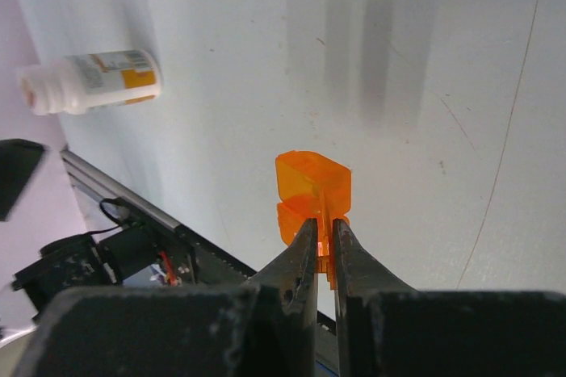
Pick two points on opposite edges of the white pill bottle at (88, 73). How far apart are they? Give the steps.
Actual span ≈ 4.6 cm
Edges: (85, 54), (95, 107)
Span in pixels = √((95 - 85)² + (107 - 54)²) = 54 px
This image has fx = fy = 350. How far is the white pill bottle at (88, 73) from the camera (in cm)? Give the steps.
Depth = focal length · actual span / span in pixels = 350 · 4.6 / 54 = 29.8 cm
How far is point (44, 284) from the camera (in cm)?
38.5
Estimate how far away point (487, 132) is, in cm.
18.2
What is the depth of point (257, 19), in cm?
24.6
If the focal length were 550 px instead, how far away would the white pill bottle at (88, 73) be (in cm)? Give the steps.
Depth = focal length · actual span / span in pixels = 550 · 4.6 / 54 = 46.9 cm
